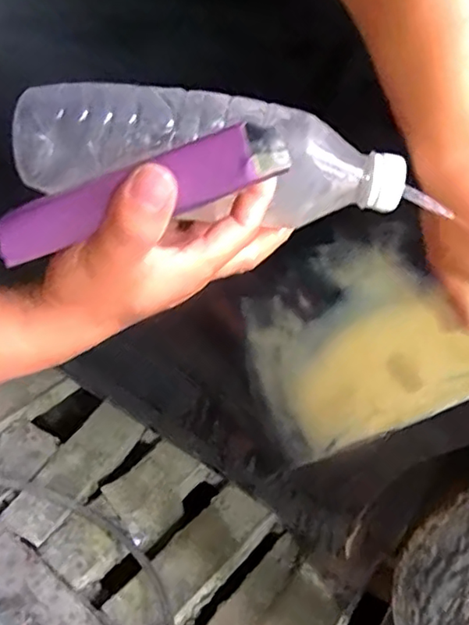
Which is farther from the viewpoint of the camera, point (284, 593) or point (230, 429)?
point (284, 593)

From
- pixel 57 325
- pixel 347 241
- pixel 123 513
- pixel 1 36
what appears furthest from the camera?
pixel 123 513

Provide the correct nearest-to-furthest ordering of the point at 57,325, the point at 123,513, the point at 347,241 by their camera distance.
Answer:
the point at 57,325, the point at 347,241, the point at 123,513

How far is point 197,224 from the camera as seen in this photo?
0.352 metres

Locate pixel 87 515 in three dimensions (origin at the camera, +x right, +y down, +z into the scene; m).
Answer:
(-0.265, 0.365, 1.015)

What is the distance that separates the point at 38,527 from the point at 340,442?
68.0 cm

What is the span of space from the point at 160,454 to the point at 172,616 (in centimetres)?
34.5

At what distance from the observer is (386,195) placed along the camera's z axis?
0.333 meters

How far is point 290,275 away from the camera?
498 mm

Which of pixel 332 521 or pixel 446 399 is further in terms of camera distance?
pixel 332 521

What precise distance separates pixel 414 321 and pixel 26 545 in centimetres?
78.6

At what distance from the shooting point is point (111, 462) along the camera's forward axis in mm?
1161

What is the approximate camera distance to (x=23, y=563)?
0.886m

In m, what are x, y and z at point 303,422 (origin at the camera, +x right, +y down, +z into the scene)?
(0.071, 0.113, 0.576)

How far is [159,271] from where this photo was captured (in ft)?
0.940

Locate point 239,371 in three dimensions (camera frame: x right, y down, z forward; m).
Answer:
(0.008, 0.086, 0.825)

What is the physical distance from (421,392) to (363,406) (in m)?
0.066

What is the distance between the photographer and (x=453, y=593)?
1.901 ft

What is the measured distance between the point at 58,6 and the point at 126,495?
0.800 m

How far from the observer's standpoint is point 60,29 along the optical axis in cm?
58.8

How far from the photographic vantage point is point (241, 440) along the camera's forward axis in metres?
0.702

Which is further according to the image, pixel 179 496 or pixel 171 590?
pixel 179 496

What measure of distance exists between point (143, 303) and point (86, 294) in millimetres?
32
